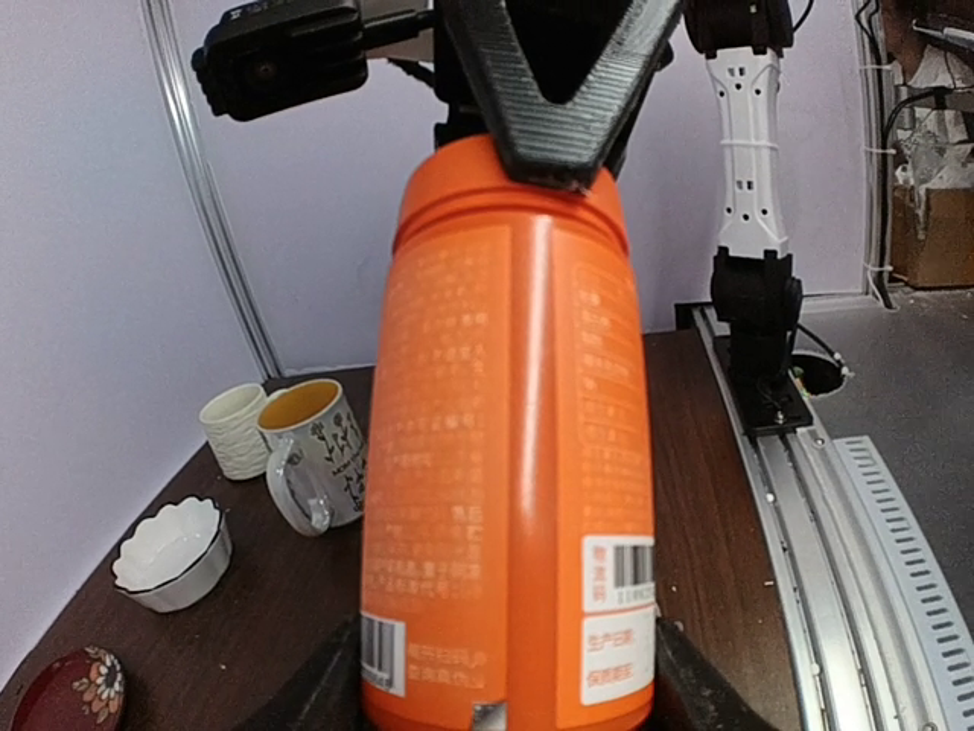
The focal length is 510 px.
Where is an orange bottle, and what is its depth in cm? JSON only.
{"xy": [509, 593], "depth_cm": 6.4}
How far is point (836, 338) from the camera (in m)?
0.544
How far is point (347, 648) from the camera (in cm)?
7.3
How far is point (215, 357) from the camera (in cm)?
76.2
